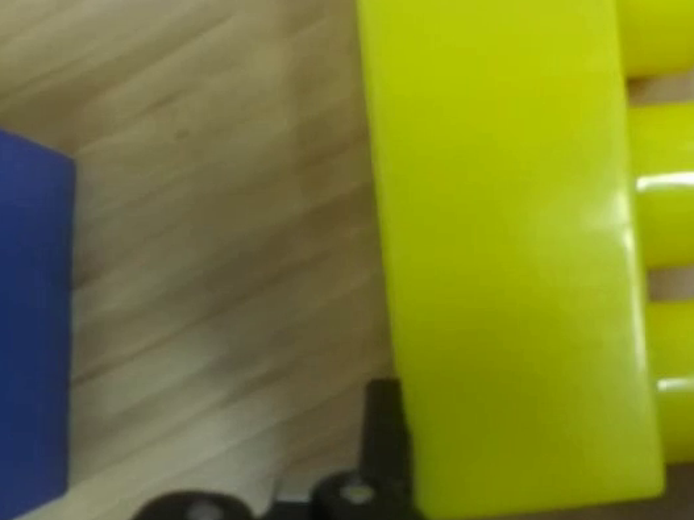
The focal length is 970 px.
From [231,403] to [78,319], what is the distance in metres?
0.031

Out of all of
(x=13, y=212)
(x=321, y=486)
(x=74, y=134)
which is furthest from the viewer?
(x=74, y=134)

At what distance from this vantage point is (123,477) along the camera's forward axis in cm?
17.1

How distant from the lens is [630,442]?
0.137 meters

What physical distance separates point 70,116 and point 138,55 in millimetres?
16

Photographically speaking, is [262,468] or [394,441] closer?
[394,441]

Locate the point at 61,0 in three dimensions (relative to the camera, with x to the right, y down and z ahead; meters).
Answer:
(-0.050, -0.045, 0.176)

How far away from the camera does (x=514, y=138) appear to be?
138 mm

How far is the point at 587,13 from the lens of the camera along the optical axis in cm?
13.7

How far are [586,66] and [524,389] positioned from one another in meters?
0.047

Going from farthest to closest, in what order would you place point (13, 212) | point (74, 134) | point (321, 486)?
point (74, 134) > point (13, 212) > point (321, 486)

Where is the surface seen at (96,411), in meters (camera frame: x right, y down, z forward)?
(-0.044, 0.027, 0.172)

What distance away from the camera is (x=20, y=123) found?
0.176 m

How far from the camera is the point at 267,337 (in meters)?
0.170

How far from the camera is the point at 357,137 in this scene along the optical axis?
0.170 metres

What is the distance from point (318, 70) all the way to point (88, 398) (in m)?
0.070

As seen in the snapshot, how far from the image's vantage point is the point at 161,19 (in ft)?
0.572

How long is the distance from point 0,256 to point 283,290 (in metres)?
0.046

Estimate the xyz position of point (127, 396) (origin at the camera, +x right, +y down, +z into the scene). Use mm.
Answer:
(-38, 24, 172)

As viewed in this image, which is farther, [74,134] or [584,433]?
[74,134]

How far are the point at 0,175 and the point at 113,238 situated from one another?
0.093 ft

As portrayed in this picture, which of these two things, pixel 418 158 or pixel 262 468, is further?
pixel 262 468

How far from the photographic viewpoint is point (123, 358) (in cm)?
17.2
